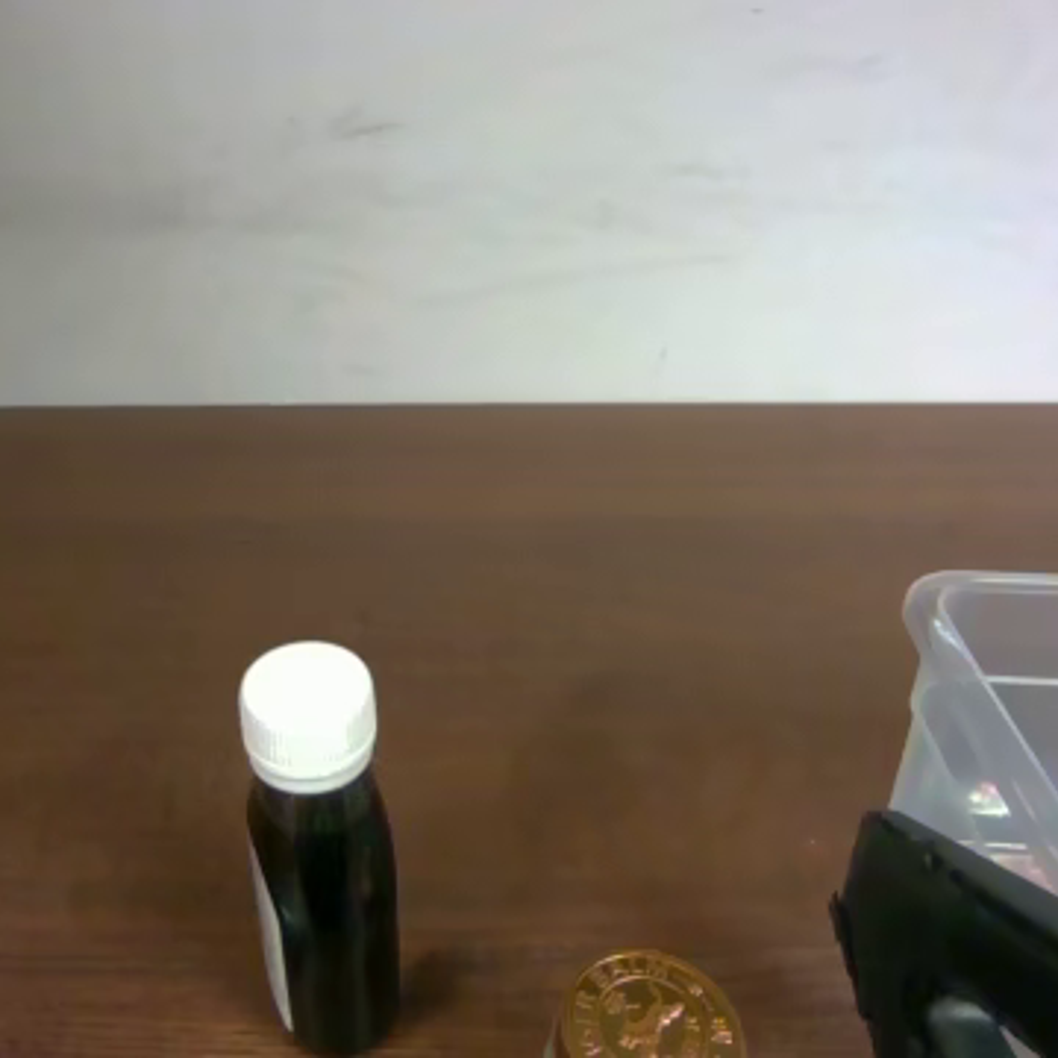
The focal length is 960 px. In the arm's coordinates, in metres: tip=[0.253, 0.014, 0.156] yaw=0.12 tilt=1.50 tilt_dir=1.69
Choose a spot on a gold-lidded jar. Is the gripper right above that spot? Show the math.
Gold-lidded jar: pixel (645, 1009)
Where the gripper would land: below the image
Error right in the image ≈ 0.055 m
Error up in the image ≈ 0.061 m
Image right, in the arm's axes = (cos(yaw), sin(yaw)) = (cos(0.12), sin(0.12)) = (0.993, 0.120)
Image up, in the arm's axes = (-sin(yaw), cos(yaw)) = (-0.120, 0.993)
Move = error right * image right + error up * image up = 0.055 * (0.993, 0.120) + 0.061 * (-0.120, 0.993) = (0.047, 0.067) m
Goal = tip + move = (0.253, 0.014) + (0.047, 0.067) = (0.300, 0.081) m
Length of the move = sqrt(0.047^2 + 0.067^2) = 0.082 m
Lined up (within 0.02 m)? 0.082 >= 0.02, so no
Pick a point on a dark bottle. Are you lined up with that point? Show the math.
Dark bottle: pixel (321, 853)
Where the gripper would land: below the image
Error right in the image ≈ -0.015 m
Error up in the image ≈ 0.083 m
Image right, in the arm's axes = (cos(yaw), sin(yaw)) = (cos(0.12), sin(0.12)) = (0.993, 0.120)
Image up, in the arm's axes = (-sin(yaw), cos(yaw)) = (-0.120, 0.993)
Move = error right * image right + error up * image up = -0.015 * (0.993, 0.120) + 0.083 * (-0.120, 0.993) = (-0.025, 0.081) m
Goal = tip + move = (0.253, 0.014) + (-0.025, 0.081) = (0.228, 0.095) m
Length of the move = sqrt((-0.025)^2 + 0.081^2) = 0.085 m
Lined up (within 0.02 m)? 0.085 >= 0.02, so no
